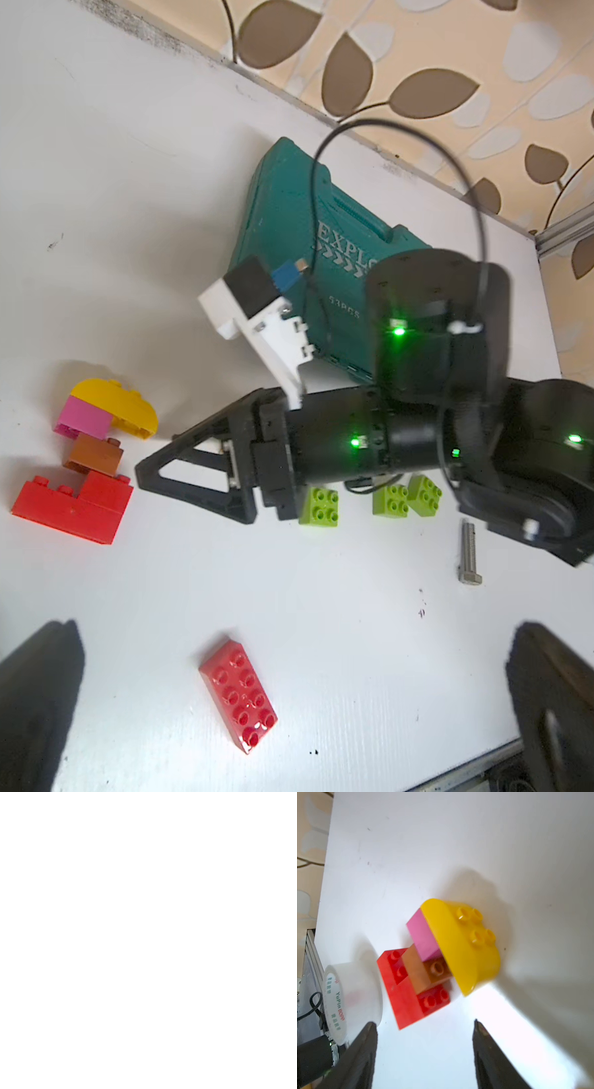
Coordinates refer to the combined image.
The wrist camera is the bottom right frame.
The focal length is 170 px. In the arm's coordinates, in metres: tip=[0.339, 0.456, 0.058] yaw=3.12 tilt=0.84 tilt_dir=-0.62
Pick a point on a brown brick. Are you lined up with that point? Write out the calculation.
Brown brick: at (424, 973)
Where the gripper would land if lowered straight down: (462, 1009)
Offset right in the picture ≈ -0.013 m
Offset up in the picture ≈ 0.028 m
Picture right, in the arm's axes = (cos(yaw), sin(yaw)) = (cos(3.12), sin(3.12)) = (-1.000, 0.022)
Picture up, in the arm's axes = (-sin(yaw), cos(yaw)) = (-0.022, -1.000)
Move = offset right × picture right + offset up × picture up = -0.013 × (-1.000, 0.022) + 0.028 × (-0.022, -1.000) = (0.012, -0.028) m
Target = tip + move = (0.339, 0.456) + (0.012, -0.028) = (0.351, 0.428) m
Length of the move = √(0.012² + (-0.028)²) = 0.030 m
Lined up (within 0.02 m)? 0.030 ≥ 0.02, so no
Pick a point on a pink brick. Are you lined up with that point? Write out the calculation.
Pink brick: at (423, 937)
Where the gripper would land if lowered straight down: (462, 1009)
Offset right in the picture ≈ -0.012 m
Offset up in the picture ≈ 0.051 m
Picture right, in the arm's axes = (cos(yaw), sin(yaw)) = (cos(3.12), sin(3.12)) = (-1.000, 0.022)
Picture up, in the arm's axes = (-sin(yaw), cos(yaw)) = (-0.022, -1.000)
Move = offset right × picture right + offset up × picture up = -0.012 × (-1.000, 0.022) + 0.051 × (-0.022, -1.000) = (0.011, -0.051) m
Target = tip + move = (0.339, 0.456) + (0.011, -0.051) = (0.350, 0.405) m
Length of the move = √(0.011² + (-0.051)²) = 0.052 m
Lined up (within 0.02 m)? 0.052 ≥ 0.02, so no
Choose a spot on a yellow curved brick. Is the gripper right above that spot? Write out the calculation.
Yellow curved brick: at (463, 947)
Where the gripper would land if lowered straight down: (462, 1009)
Offset right in the picture ≈ 0.016 m
Offset up in the picture ≈ 0.046 m
Picture right, in the arm's axes = (cos(yaw), sin(yaw)) = (cos(3.12), sin(3.12)) = (-1.000, 0.022)
Picture up, in the arm's axes = (-sin(yaw), cos(yaw)) = (-0.022, -1.000)
Move = offset right × picture right + offset up × picture up = 0.016 × (-1.000, 0.022) + 0.046 × (-0.022, -1.000) = (-0.017, -0.046) m
Target = tip + move = (0.339, 0.456) + (-0.017, -0.046) = (0.322, 0.410) m
Length of the move = √((-0.017)² + (-0.046)²) = 0.049 m
Lined up (within 0.02 m)? 0.049 ≥ 0.02, so no
